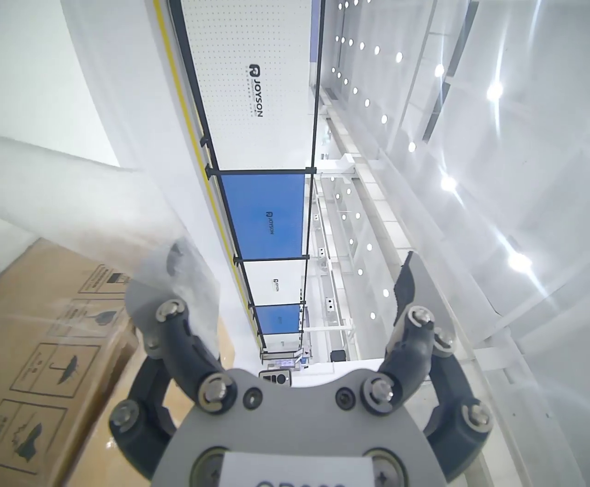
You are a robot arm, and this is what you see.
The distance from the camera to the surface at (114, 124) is 1.08 m.
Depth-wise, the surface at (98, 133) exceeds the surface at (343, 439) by 0.26 m.
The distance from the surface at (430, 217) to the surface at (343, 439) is 5.92 m.
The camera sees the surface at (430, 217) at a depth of 5.09 m.
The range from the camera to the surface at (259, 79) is 1.76 m.
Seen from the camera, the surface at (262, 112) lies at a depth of 1.93 m.
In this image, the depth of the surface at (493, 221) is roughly 3.64 m.
